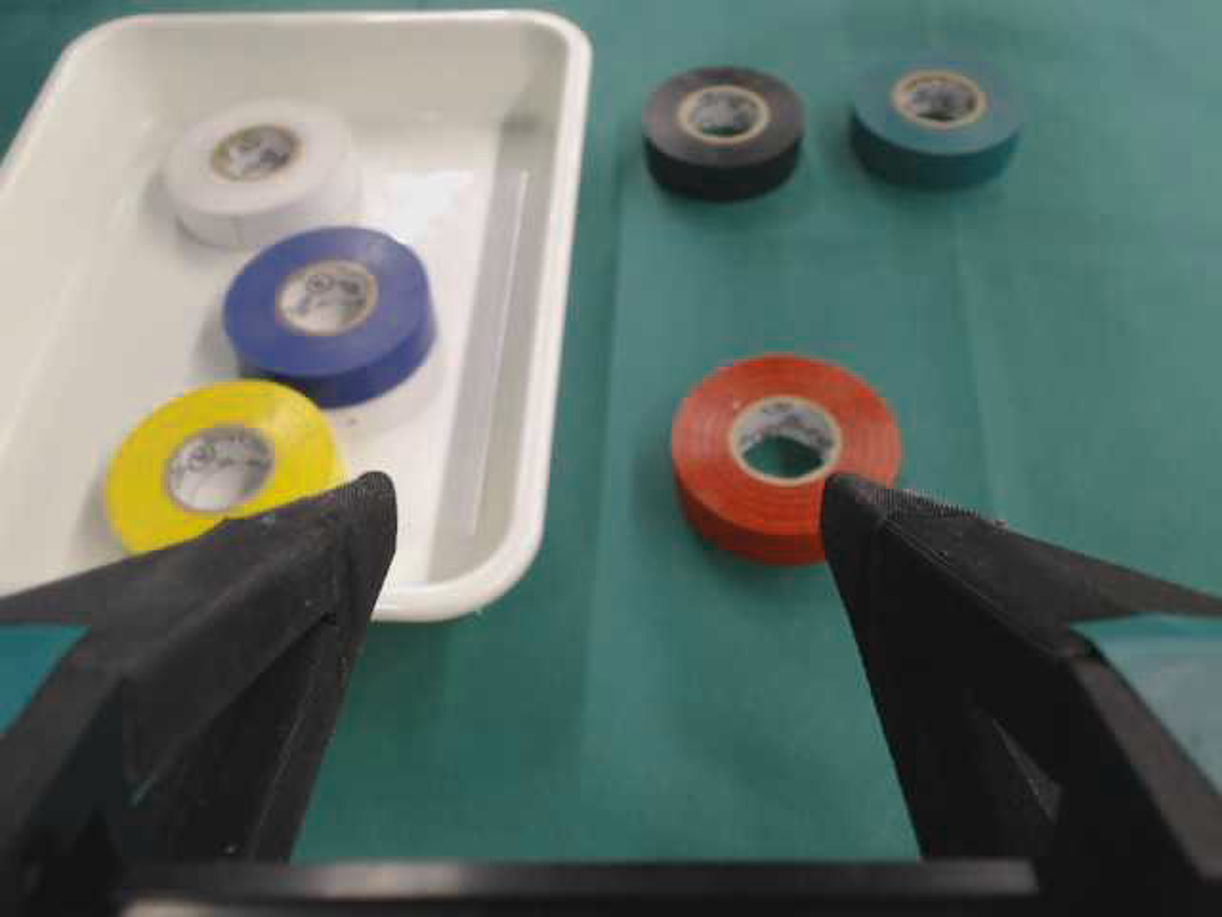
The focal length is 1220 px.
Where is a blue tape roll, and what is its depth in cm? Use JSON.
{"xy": [329, 314], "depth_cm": 46.4}
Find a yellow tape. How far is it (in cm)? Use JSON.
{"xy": [243, 447], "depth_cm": 41.4}
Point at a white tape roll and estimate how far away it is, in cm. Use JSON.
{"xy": [260, 172], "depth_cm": 50.5}
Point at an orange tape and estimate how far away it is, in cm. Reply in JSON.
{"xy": [753, 514], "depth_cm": 38.2}
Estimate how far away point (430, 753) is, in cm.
35.8
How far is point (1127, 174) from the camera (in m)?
0.50
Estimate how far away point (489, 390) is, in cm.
44.3
